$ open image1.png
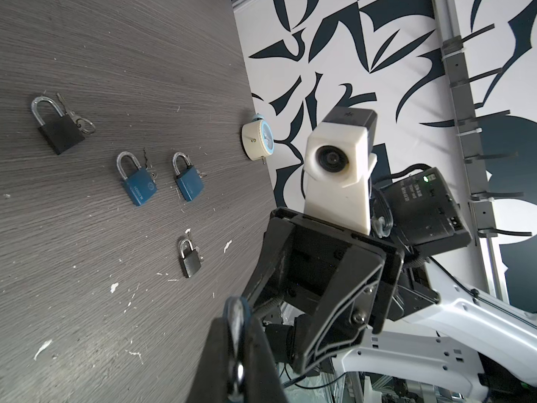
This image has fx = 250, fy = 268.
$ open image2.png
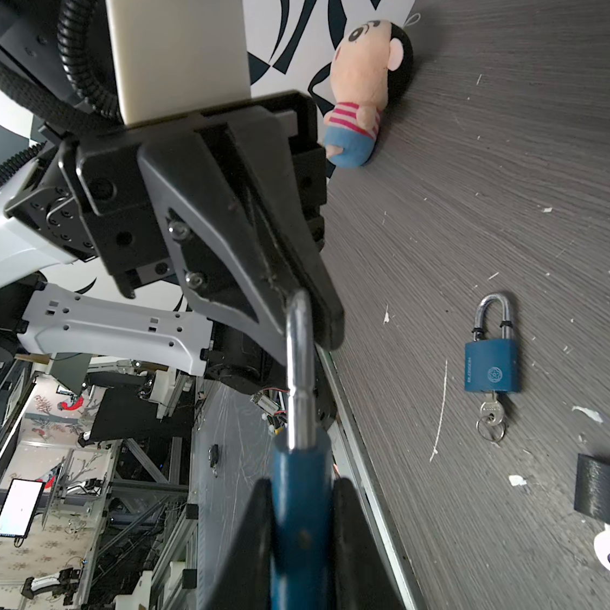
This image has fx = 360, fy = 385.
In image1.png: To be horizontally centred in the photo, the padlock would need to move right.
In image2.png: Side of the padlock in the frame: right.
